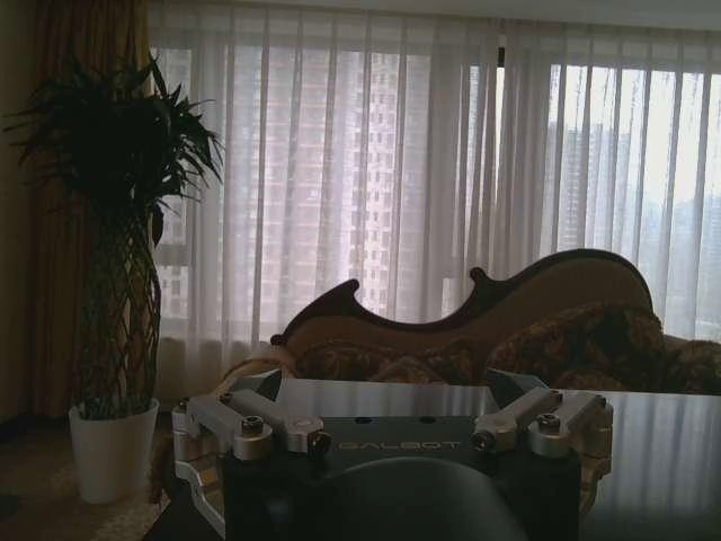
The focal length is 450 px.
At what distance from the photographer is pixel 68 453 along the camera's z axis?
2085mm

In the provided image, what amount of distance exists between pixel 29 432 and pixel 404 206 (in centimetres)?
231.6

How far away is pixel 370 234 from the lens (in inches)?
98.69

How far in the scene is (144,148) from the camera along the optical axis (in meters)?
1.677

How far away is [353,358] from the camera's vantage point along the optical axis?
5.519ft

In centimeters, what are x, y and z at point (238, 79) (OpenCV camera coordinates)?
(-68.1, -109.2, 244.3)

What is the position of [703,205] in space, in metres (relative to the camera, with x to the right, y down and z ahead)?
(1.991, -0.415, 2.561)

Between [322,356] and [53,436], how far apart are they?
1627 mm

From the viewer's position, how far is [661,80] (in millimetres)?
2539

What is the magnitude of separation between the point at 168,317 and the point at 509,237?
6.570 feet

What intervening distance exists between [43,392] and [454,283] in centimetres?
228.3

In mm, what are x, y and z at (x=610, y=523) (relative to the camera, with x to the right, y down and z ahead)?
(198, 197, 351)

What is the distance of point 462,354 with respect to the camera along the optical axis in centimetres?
174.3

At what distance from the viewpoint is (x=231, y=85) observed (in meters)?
2.439

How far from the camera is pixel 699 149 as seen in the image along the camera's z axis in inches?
100.59

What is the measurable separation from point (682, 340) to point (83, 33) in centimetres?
309.7

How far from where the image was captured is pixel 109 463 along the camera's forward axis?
168.9cm

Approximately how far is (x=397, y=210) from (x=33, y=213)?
1.913 m
